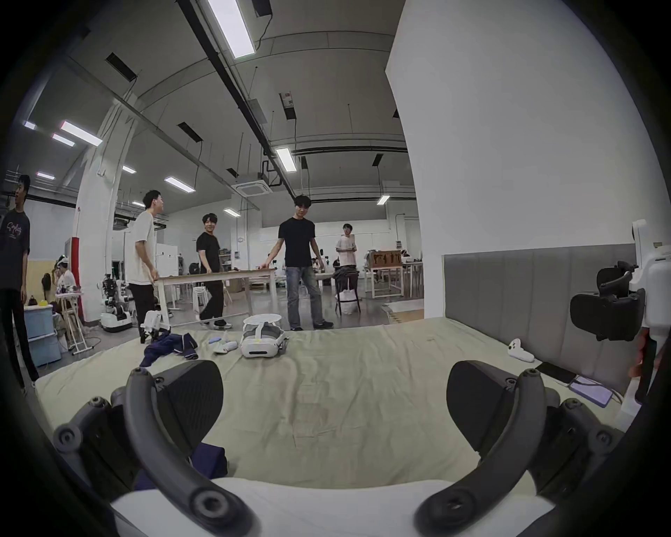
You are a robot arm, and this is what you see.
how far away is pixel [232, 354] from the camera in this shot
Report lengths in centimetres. 73.2 cm
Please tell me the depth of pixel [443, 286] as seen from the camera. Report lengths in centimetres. 111.0 cm
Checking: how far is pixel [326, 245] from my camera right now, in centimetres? 767.9 cm
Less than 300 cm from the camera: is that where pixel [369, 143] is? no
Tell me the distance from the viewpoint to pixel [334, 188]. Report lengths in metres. 8.102 m
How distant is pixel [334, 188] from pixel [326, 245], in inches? 101.8 in
